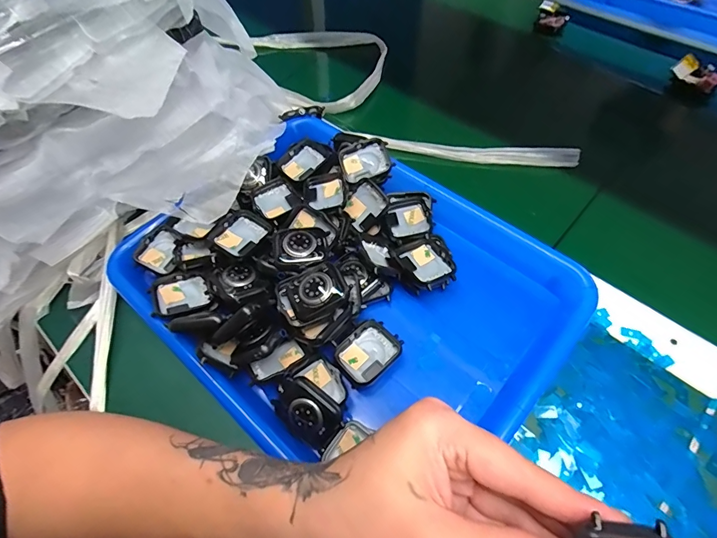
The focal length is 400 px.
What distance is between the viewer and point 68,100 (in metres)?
0.285

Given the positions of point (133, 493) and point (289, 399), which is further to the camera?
point (289, 399)

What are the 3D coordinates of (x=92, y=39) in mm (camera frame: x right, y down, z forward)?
(-188, -162, 282)

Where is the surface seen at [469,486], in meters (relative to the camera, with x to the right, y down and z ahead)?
(0.055, 0.107, 0.196)

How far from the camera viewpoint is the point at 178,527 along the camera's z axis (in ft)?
0.692

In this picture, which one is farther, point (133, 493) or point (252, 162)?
point (252, 162)

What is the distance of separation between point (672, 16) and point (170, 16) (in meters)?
0.602

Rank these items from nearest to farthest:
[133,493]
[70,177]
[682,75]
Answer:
[133,493] → [70,177] → [682,75]

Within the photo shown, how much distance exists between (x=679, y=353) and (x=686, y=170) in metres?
0.775

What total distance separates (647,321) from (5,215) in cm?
48.7

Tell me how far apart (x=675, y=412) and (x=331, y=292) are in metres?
0.253

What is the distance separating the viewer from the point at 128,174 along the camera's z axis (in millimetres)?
344

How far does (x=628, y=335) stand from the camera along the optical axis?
12.04 inches

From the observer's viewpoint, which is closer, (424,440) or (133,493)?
(424,440)

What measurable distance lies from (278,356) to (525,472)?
0.608 feet

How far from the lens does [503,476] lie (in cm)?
16.6

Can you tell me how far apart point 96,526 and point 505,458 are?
22.9 centimetres

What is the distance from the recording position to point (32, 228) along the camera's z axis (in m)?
0.306

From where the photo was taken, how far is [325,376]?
291 mm

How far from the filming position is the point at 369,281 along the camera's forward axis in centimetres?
31.9

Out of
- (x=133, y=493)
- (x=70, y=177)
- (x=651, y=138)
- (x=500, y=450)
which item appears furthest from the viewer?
(x=651, y=138)

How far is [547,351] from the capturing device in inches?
11.11

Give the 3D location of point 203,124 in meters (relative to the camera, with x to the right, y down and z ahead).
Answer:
(-0.142, -0.132, 0.365)
